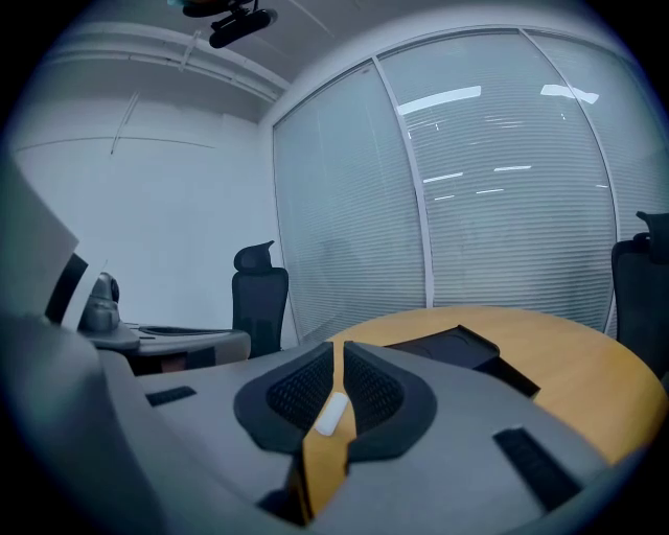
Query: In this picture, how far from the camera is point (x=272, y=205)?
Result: Estimated at 49.3 inches.
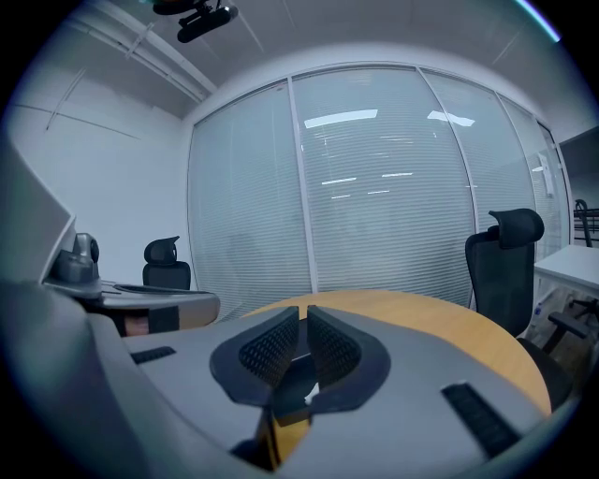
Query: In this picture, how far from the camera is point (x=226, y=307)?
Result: Estimated at 39.9 inches.
